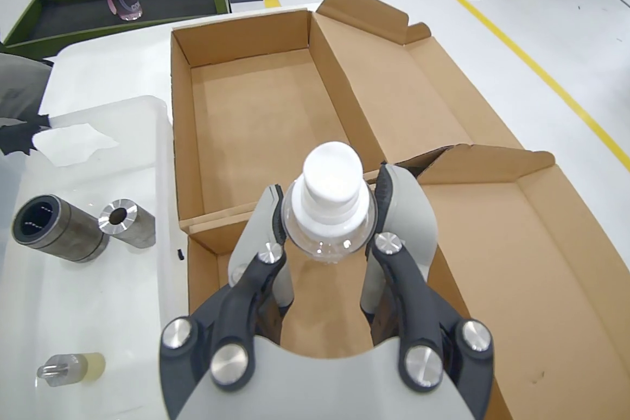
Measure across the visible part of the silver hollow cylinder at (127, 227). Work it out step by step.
True size ≈ 3.9 cm
Opposite edges: (122, 240), (137, 205)
Size in the image = sqrt((137 - 122)^2 + (240 - 205)^2) = 38 px
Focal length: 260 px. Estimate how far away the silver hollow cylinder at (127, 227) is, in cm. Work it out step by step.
Depth = focal length * true size / size in the image = 260 * 3.9 / 38 = 26.7 cm
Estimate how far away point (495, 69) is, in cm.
149.5
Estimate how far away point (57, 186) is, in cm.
30.8
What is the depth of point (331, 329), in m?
0.258
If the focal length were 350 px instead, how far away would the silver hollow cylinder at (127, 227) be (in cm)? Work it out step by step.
Depth = focal length * true size / size in the image = 350 * 3.9 / 38 = 35.9 cm
